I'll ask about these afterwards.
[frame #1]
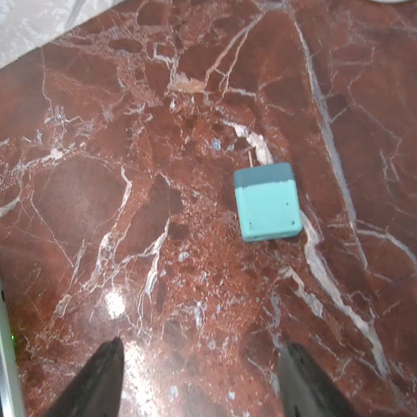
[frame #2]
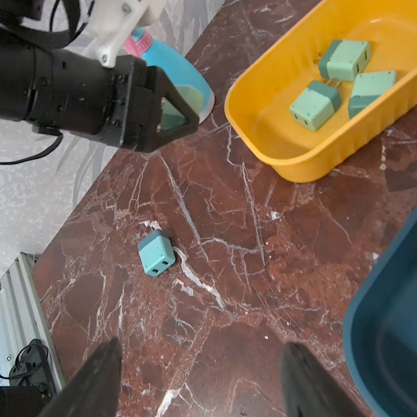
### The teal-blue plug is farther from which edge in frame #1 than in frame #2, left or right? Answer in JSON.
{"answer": "left"}

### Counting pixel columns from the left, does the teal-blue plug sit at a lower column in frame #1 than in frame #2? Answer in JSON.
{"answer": "no"}

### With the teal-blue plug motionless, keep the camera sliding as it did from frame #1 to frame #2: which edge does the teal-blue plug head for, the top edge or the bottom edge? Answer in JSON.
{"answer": "the bottom edge"}

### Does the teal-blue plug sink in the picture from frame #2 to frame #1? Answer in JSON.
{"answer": "no"}

